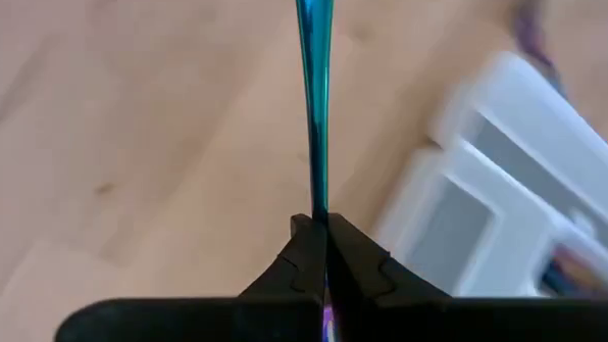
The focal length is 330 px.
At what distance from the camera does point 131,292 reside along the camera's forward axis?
18.6 cm

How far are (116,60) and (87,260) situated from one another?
0.108m

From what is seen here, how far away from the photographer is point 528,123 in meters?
0.235

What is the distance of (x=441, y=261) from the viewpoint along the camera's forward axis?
0.259m

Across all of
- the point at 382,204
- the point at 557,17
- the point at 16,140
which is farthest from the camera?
the point at 557,17

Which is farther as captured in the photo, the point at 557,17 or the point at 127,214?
the point at 557,17

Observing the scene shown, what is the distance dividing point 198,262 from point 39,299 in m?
0.082

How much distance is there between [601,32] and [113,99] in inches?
15.52

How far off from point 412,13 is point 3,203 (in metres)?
0.263

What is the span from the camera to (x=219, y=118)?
19.0 cm

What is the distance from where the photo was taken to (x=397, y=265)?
0.071 m

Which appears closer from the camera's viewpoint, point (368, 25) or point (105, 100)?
point (105, 100)

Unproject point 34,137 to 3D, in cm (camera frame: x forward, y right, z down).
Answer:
(16.0, -13.3, -1.7)

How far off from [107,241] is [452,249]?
0.790 ft

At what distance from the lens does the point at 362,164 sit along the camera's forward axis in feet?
0.749

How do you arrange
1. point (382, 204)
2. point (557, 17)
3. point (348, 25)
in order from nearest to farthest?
1. point (348, 25)
2. point (382, 204)
3. point (557, 17)

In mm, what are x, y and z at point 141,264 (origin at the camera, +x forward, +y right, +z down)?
(186, -93, 54)

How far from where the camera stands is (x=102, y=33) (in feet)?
0.538

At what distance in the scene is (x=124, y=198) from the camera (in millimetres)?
178

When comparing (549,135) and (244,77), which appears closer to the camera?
(244,77)

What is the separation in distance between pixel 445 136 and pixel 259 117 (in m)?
0.124

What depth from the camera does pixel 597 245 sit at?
0.267 metres

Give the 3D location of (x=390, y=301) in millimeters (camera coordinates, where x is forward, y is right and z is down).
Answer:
(56, 15, 22)
